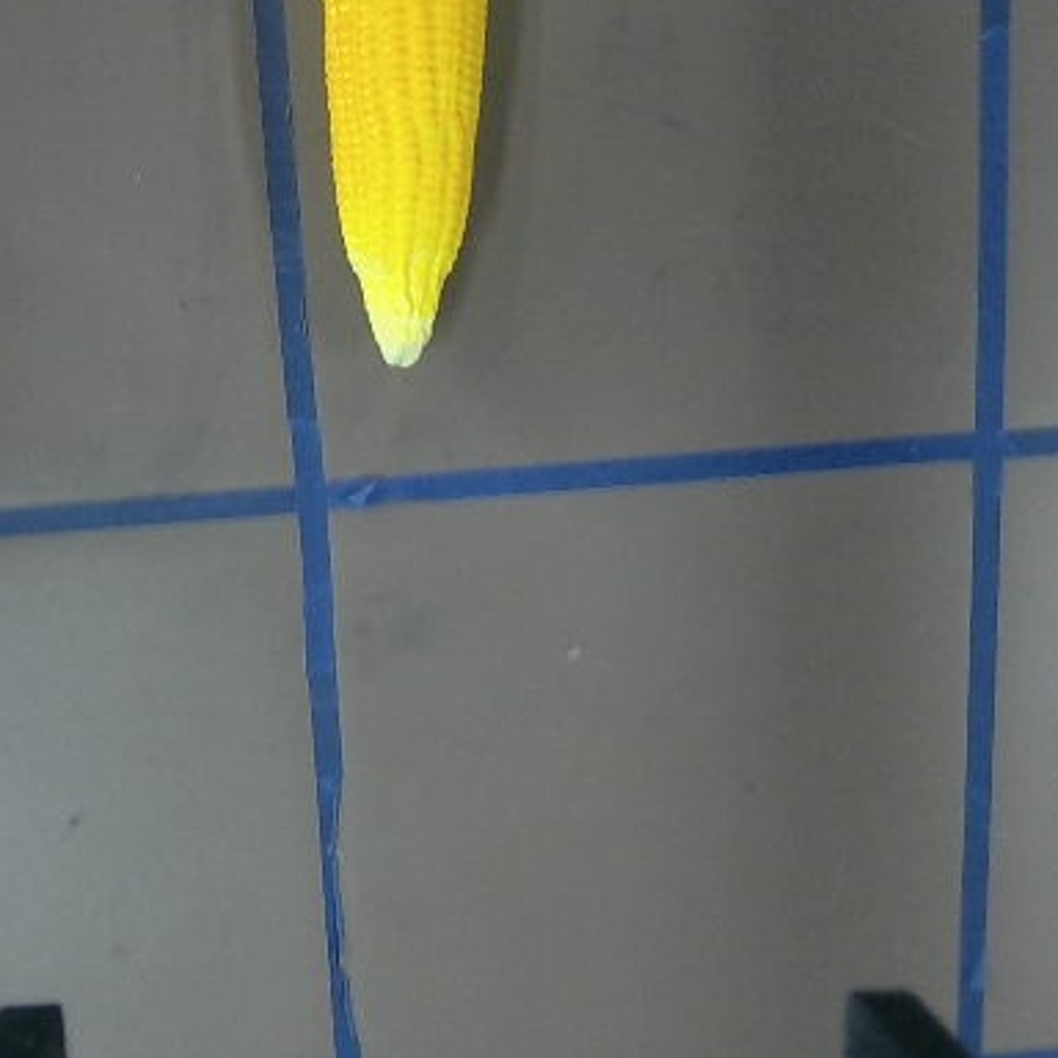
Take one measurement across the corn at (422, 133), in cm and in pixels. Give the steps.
Real size ≈ 4.3 cm
Edge pixels: (332, 133), (475, 133)
Size in pixels = 475 - 332 = 143 px
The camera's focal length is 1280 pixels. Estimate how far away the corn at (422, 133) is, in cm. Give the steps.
Depth = focal length · real size / size in pixels = 1280 · 4.3 / 143 = 38.5 cm
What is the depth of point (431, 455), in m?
0.43
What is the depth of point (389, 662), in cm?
44.8
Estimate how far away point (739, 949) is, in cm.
47.4
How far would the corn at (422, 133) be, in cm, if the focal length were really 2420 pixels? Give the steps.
Depth = focal length · real size / size in pixels = 2420 · 4.3 / 143 = 72.8 cm
